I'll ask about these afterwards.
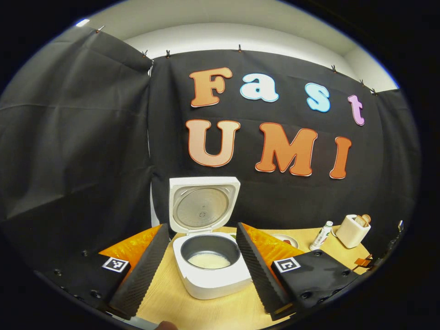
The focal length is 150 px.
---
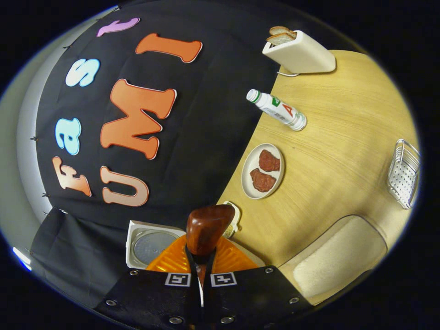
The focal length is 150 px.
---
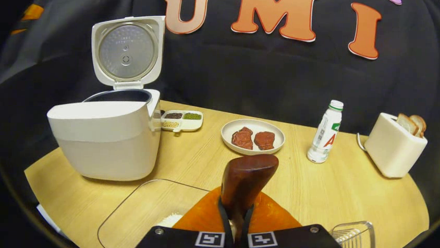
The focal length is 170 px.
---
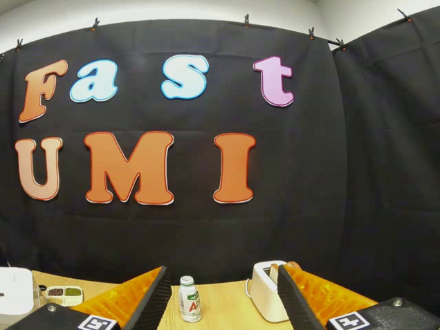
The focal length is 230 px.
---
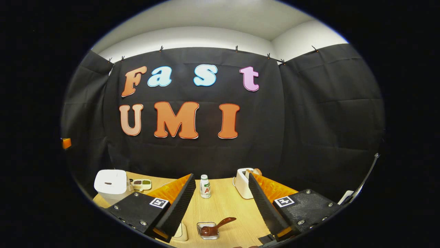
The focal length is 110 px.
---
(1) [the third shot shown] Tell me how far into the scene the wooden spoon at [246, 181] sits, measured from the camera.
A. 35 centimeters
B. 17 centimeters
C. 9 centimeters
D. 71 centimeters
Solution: C
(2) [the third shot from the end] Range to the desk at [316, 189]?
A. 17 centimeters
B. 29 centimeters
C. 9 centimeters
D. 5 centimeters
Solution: B
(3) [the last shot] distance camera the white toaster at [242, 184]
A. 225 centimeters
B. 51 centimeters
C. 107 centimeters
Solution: B
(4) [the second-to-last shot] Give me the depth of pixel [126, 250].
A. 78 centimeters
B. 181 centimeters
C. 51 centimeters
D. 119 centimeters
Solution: A
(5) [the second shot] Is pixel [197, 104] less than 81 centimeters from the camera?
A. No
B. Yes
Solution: B
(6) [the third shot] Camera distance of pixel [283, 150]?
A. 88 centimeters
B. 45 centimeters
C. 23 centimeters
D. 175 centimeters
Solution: B
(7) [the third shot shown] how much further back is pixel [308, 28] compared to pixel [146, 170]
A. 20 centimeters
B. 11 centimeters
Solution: A
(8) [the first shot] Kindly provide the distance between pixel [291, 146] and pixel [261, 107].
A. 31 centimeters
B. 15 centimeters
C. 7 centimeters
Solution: A
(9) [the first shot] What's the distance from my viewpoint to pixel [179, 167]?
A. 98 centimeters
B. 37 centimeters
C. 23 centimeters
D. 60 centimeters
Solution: A
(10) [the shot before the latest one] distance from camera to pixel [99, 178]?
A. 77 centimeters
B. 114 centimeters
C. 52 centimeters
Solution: A
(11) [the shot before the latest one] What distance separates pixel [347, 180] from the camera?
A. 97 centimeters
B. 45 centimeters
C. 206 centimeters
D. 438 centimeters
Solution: A
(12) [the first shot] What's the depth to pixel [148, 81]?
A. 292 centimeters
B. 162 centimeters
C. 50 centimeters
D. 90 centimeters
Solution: D
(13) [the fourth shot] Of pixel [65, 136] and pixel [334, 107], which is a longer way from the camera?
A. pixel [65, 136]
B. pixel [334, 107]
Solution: B
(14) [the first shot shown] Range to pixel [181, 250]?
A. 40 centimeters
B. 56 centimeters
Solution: A
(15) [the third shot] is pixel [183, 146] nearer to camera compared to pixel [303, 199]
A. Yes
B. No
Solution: B
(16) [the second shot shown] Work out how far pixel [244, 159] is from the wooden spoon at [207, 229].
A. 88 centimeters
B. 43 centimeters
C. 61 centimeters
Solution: C
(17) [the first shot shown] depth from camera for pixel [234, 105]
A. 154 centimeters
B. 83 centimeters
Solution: B
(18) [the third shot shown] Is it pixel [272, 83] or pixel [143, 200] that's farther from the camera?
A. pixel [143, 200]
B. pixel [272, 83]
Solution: B
